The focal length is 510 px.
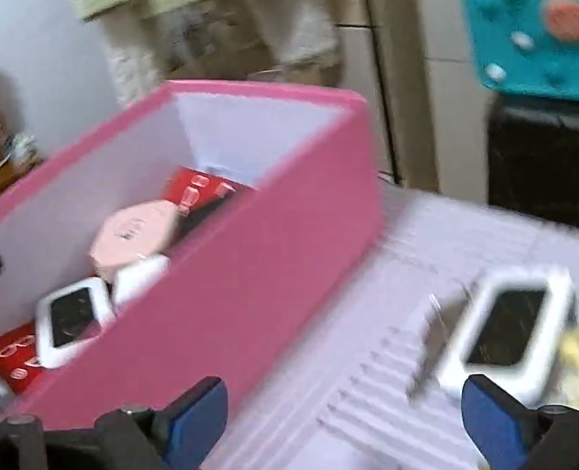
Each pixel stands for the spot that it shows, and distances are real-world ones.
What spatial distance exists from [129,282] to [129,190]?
112 mm

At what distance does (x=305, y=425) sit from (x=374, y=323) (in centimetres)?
8.2

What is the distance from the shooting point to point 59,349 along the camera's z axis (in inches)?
12.47

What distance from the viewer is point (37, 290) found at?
1.247 feet

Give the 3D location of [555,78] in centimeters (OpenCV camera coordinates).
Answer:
(42.2, -26.2, 73.3)

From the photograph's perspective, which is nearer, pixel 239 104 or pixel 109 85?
pixel 239 104

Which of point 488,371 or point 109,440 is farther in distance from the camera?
point 488,371

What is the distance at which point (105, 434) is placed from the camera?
3.35 inches

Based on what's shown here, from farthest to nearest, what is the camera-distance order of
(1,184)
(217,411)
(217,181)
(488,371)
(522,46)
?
(1,184)
(522,46)
(217,181)
(488,371)
(217,411)

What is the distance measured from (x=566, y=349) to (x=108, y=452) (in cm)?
24.5

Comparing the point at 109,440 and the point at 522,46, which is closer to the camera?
the point at 109,440

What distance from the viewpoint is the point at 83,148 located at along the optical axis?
38.9 centimetres

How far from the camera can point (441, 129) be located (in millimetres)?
1144

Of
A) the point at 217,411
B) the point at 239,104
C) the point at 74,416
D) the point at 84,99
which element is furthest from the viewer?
the point at 84,99

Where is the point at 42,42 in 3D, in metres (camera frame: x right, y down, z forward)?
(-0.771, -0.599, 1.393)

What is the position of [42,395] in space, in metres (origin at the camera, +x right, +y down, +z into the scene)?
(-0.101, 0.062, 0.184)

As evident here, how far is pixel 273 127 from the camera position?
38.5 cm

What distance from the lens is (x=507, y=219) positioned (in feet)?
1.193

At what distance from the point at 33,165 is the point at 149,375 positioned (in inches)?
43.67

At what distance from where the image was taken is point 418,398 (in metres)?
0.267

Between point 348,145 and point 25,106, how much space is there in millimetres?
1449

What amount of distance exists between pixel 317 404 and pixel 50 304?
22.4 centimetres

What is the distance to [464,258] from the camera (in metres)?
0.342
